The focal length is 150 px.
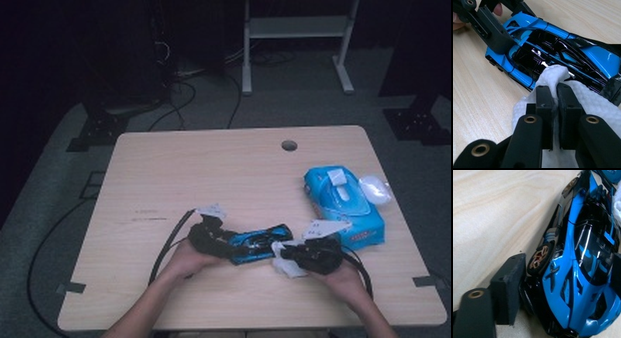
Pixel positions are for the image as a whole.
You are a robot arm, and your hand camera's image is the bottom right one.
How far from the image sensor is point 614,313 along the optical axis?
0.08 m

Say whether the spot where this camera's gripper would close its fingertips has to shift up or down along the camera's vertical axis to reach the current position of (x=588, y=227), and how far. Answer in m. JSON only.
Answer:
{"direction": "up", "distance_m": 0.022}

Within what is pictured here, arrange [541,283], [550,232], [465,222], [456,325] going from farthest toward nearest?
[465,222] → [550,232] → [541,283] → [456,325]

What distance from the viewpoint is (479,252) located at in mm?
110

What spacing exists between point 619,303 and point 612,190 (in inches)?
4.48

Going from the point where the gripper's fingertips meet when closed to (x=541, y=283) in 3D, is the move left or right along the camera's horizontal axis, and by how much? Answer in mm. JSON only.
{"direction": "left", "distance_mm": 22}

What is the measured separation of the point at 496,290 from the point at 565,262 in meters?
0.04

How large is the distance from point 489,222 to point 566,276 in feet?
0.26

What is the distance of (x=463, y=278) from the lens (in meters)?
0.10

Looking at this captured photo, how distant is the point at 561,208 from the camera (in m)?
0.11

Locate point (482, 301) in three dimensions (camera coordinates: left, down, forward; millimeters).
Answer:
(20, 18, 60)

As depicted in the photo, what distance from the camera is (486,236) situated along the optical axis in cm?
11.8

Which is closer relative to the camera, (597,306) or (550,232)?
(597,306)

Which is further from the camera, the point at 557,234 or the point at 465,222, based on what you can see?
the point at 465,222

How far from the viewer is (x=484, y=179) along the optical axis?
0.484ft

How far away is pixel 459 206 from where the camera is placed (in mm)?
124

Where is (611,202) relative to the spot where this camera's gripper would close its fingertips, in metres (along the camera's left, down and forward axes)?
(-0.039, -0.050, 0.010)

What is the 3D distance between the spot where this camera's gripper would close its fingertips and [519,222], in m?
0.06

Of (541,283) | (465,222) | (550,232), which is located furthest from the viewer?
(465,222)

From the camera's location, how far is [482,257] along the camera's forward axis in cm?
10.9

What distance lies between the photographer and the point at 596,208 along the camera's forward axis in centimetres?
9.8

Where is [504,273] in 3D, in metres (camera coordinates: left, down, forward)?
(0.014, 0.009, 0.071)

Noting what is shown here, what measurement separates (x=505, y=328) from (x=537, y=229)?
0.269 ft

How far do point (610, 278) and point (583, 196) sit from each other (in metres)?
0.06

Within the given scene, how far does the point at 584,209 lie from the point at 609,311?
0.06m

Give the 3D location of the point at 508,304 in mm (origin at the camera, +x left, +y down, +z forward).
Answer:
(12, 22, 66)

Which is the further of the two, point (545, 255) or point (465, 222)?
point (465, 222)
